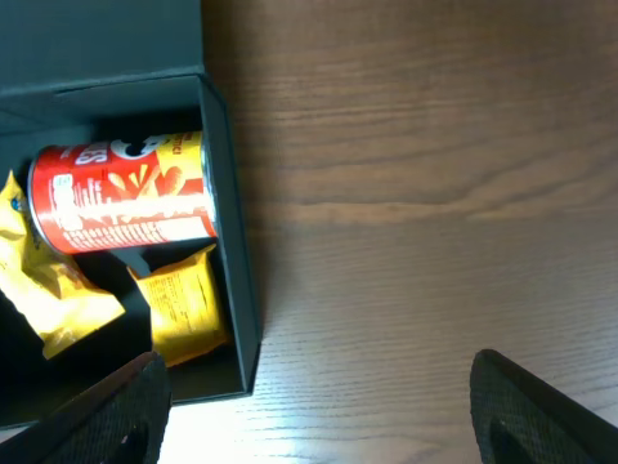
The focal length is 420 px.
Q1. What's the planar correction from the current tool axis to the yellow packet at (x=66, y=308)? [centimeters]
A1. Left: 15.9 cm and down: 8.6 cm.

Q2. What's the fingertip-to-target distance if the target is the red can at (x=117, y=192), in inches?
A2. 7.2 in.

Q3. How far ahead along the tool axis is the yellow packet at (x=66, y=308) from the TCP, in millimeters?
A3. 148 mm.

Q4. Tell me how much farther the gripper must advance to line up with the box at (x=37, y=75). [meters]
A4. 0.159 m.

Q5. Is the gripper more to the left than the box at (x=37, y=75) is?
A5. Nope.

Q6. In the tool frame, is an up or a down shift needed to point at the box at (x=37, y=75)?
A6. Up.

